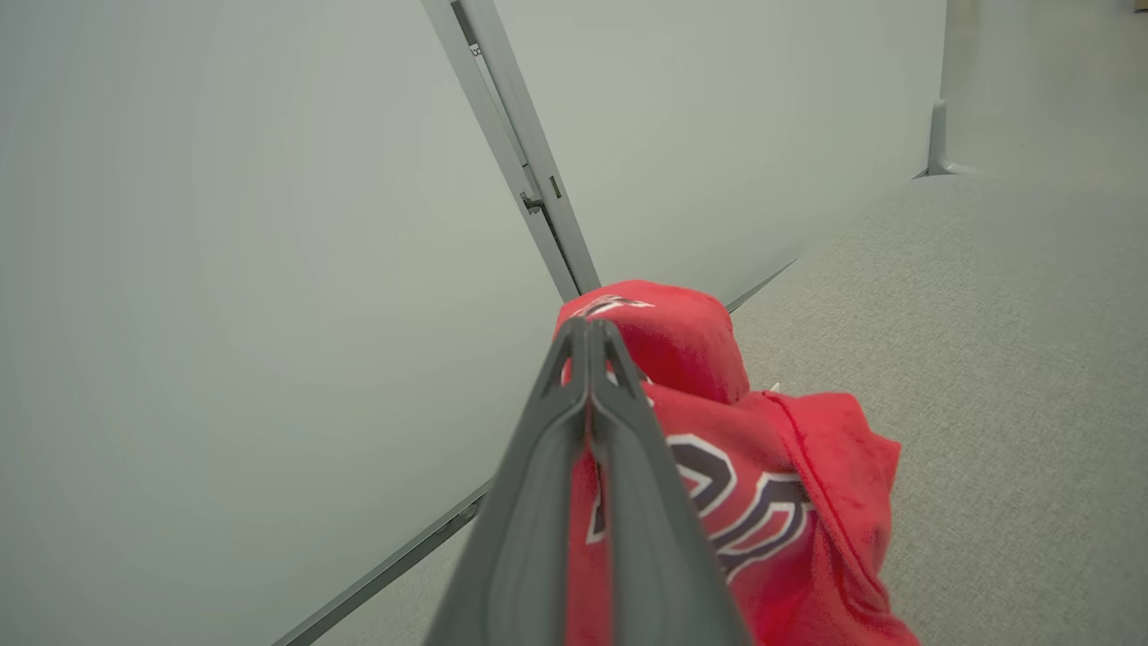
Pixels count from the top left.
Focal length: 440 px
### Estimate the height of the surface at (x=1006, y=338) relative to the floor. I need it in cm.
0.0 cm

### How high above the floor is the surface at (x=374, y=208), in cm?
21.8 cm

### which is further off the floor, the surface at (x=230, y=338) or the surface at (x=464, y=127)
the surface at (x=464, y=127)

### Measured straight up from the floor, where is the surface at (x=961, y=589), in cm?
0.0 cm

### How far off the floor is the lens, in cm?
32.1 cm

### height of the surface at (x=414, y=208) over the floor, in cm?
19.7 cm

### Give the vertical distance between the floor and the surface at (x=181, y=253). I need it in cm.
26.2 cm

